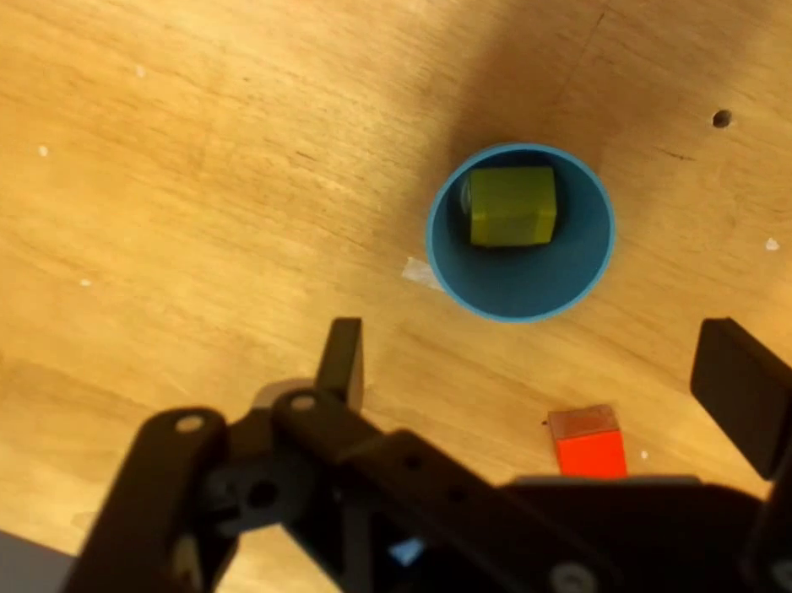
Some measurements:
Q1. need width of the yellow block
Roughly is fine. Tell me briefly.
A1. 5 cm or so.

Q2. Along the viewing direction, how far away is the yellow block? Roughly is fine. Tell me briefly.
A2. That's 31 cm.

